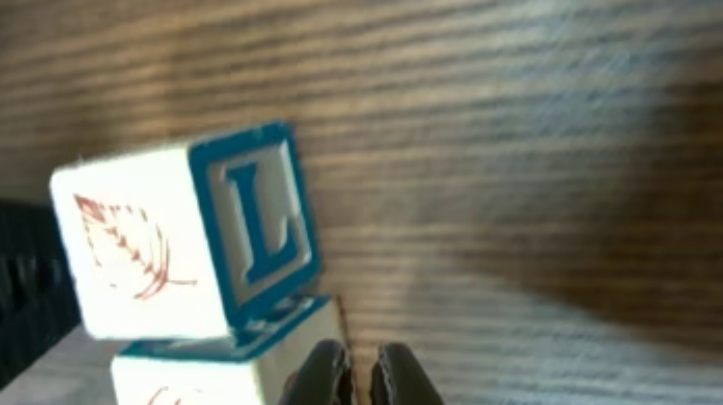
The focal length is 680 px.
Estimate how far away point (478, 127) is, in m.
0.11
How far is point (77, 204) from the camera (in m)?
0.11
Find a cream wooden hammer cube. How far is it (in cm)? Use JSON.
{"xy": [185, 217], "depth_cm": 10.1}
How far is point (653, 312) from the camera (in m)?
0.10
